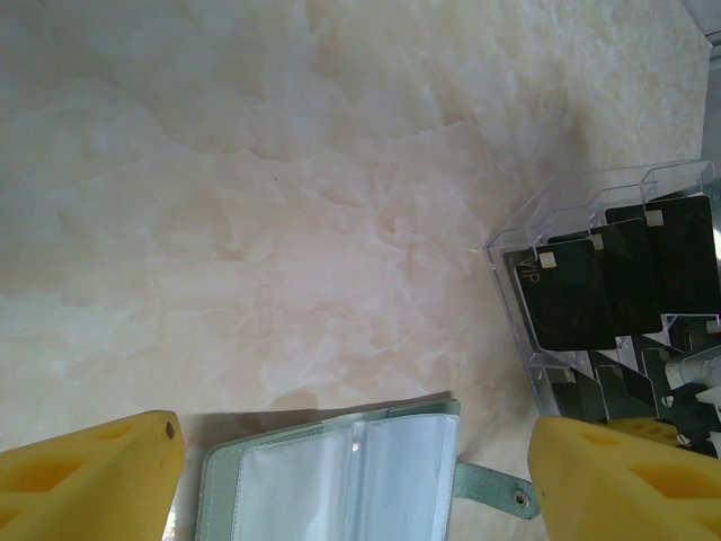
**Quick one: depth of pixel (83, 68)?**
Around 14.4 centimeters.

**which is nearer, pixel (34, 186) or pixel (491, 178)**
Pixel (34, 186).

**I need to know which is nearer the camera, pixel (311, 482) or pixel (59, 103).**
Pixel (59, 103).

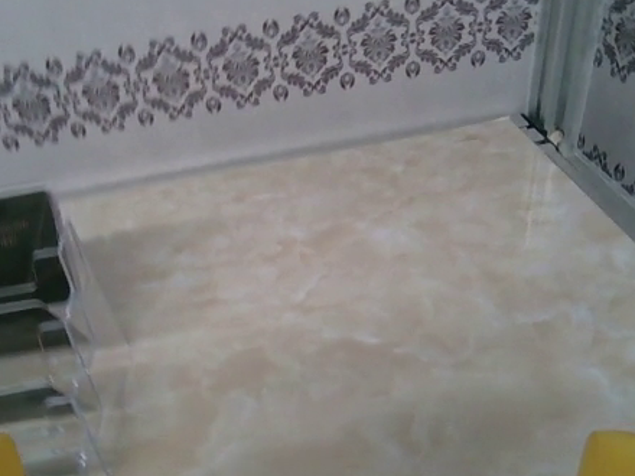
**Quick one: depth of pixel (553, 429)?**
Around 26.7 centimeters.

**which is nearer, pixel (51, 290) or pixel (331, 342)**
Pixel (51, 290).

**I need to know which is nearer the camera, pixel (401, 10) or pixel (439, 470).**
Pixel (439, 470).

